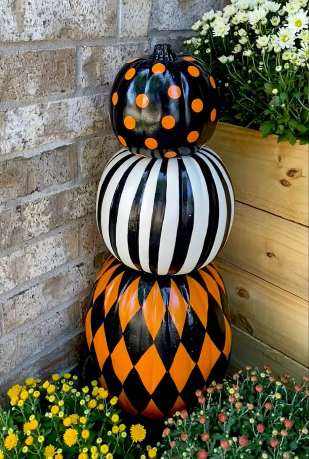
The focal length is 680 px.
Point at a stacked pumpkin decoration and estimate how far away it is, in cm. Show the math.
Position in the image: (163, 240)
Endpoints: (155, 416), (166, 44)
Size in pixels = √((166 - 155)² + (416 - 44)²) = 372 px
True size ≈ 71.6 cm
Depth = focal length · true size / size in pixels = 680 · 71.6 / 372 = 130.9 cm
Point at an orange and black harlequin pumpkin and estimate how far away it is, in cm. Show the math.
Position in the image: (157, 336)
Endpoints: (140, 271), (178, 409)
Size in pixels = √((178 - 140)² + (409 - 271)²) = 143 px
True size ≈ 28.8 cm
Depth = focal length · true size / size in pixels = 680 · 28.8 / 143 = 137.0 cm
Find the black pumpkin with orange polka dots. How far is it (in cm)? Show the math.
Position in the image: (163, 104)
Endpoints: (113, 128), (214, 80)
Size in pixels = √((214 - 113)² + (128 - 80)²) = 112 px
True size ≈ 20.2 cm
Depth = focal length · true size / size in pixels = 680 · 20.2 / 112 = 122.6 cm
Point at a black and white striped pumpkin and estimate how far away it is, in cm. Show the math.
Position in the image: (165, 211)
Endpoints: (98, 212), (233, 208)
Size in pixels = √((233 - 98)² + (212 - 208)²) = 135 px
True size ≈ 25.5 cm
Depth = focal length · true size / size in pixels = 680 · 25.5 / 135 = 128.4 cm
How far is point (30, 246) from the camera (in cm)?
135.5
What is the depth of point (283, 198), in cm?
140.2
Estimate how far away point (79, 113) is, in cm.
134.1
